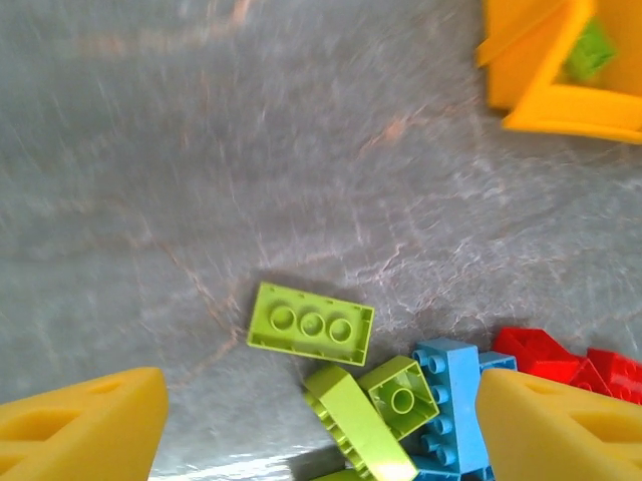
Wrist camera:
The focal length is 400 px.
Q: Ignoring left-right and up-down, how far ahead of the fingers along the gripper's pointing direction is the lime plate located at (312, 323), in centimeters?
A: 10.1 cm along the approach axis.
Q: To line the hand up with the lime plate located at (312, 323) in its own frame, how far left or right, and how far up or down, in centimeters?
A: Move 0.5 cm left and 5.9 cm down.
